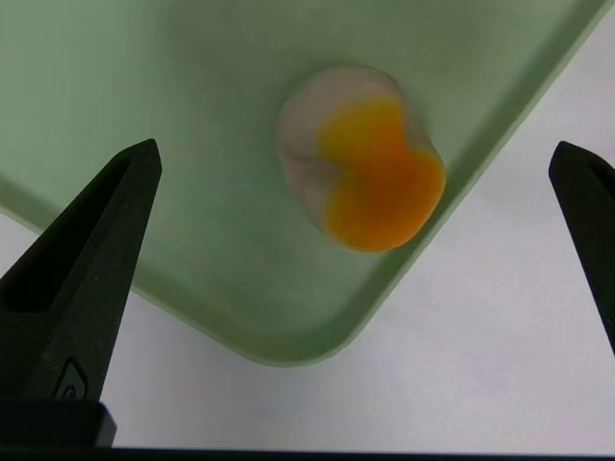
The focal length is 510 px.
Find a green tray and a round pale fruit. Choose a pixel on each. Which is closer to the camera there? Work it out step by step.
Green tray: pixel (41, 29), depth ≈ 18.7 cm
Round pale fruit: pixel (356, 151), depth ≈ 14.7 cm
Comparison: 14.7 < 18.7
Answer: round pale fruit
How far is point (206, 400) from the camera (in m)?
0.226
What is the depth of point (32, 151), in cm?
19.8
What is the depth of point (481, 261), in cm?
20.7
